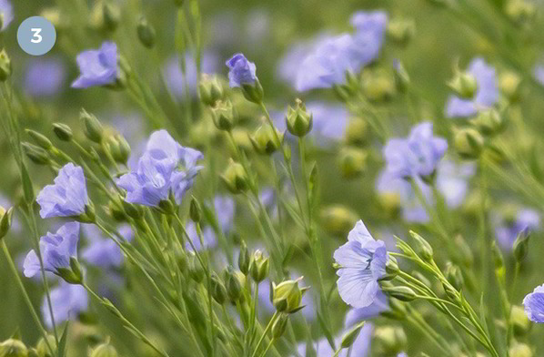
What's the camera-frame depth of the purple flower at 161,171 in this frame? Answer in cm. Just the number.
38.2
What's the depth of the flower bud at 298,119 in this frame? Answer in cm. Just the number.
41.1
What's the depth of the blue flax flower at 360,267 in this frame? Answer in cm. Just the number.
37.4
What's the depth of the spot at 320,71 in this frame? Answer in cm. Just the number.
48.1
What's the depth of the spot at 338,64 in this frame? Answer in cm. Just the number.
48.4
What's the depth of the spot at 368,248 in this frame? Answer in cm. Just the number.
37.0
